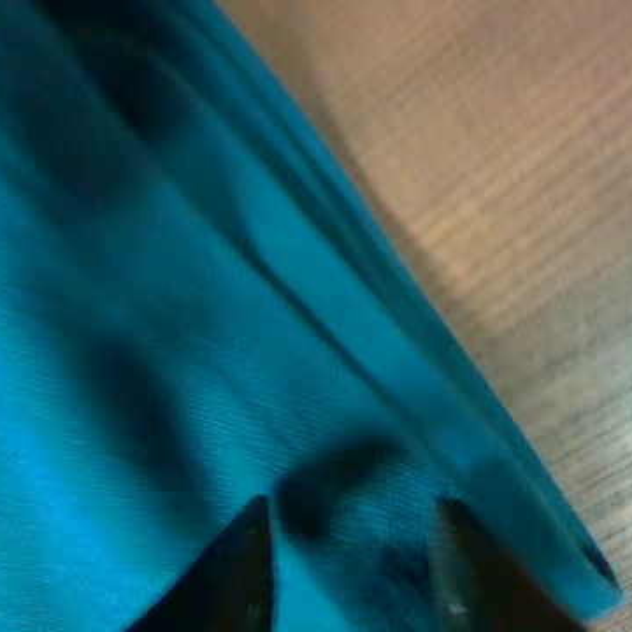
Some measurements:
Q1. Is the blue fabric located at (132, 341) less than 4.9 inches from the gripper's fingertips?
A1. Yes.

